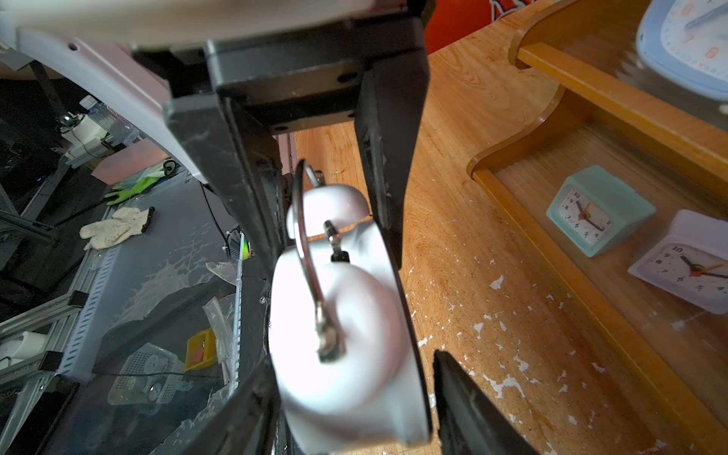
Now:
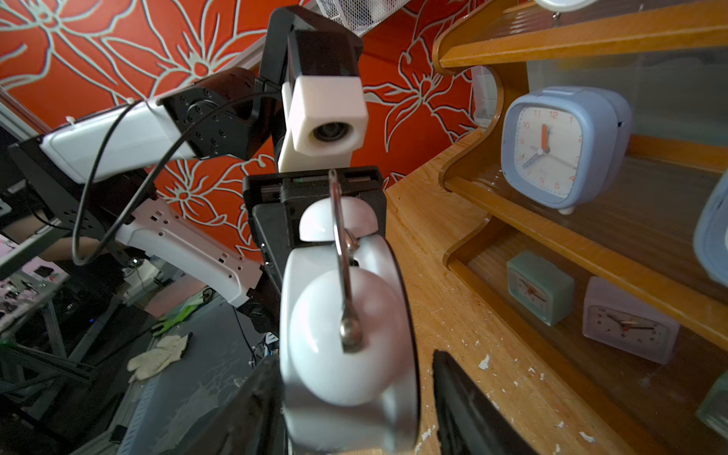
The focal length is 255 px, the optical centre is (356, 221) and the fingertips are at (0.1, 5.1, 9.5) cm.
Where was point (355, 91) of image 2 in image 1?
out of view
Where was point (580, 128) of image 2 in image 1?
out of view
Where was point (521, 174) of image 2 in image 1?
[665, 43]
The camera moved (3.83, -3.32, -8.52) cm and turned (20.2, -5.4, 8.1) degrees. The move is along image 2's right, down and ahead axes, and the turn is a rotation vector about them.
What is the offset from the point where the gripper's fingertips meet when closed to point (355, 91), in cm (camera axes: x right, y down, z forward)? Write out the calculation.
Same point in image 1: out of view, so can't triangulate
Depth by eye ≈ 12.4 cm
Right of the camera ≈ 0.0 cm
Down from the camera ≈ -5.9 cm
From the fingertips = (right, down, depth) - fingertips = (0.0, -5.9, 12.4) - (0.1, 5.1, 9.5) = (-0.1, -11.0, 2.9) cm
Would the fingertips close on that exact spot? no
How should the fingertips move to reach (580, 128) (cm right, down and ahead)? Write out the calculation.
Same point in image 1: out of view, so can't triangulate
Depth by eye ≈ 18.9 cm
Right of the camera ≈ 16.7 cm
Down from the camera ≈ -6.4 cm
From the fingertips = (right, down, depth) - fingertips = (16.7, -6.4, 18.9) - (0.1, 5.1, 9.5) = (16.6, -11.5, 9.4) cm
Would the fingertips close on that exact spot? no
